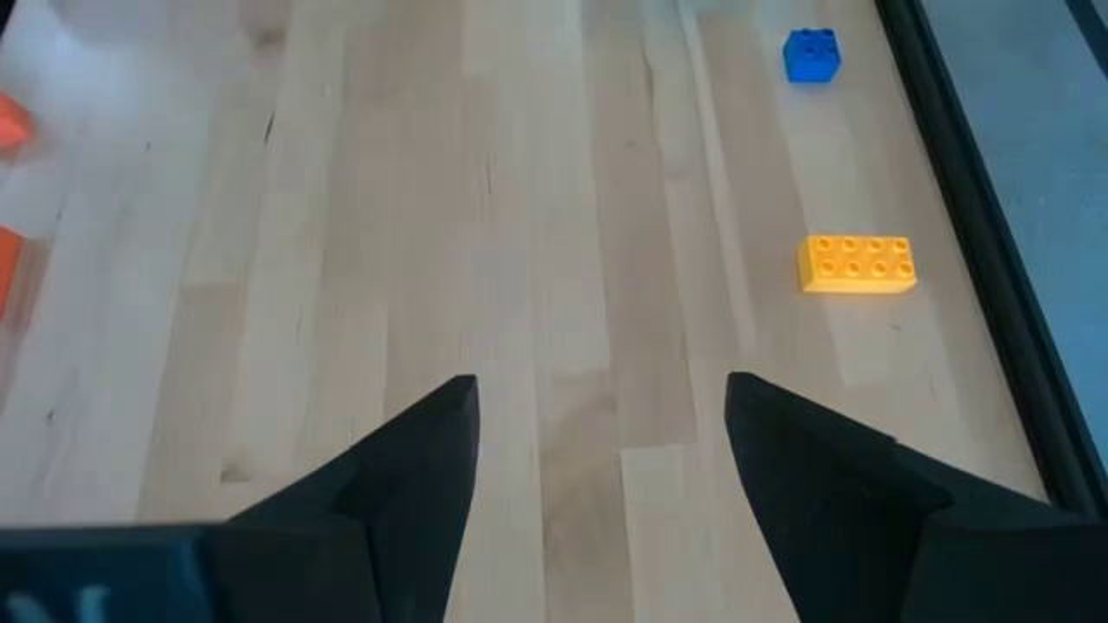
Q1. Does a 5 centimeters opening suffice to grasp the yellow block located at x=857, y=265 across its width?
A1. yes

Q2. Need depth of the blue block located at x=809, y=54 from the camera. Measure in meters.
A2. about 0.413 meters

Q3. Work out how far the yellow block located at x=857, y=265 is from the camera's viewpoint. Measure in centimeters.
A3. about 34.9 centimeters

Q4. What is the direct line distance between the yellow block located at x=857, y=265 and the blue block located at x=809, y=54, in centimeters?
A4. about 17.4 centimeters

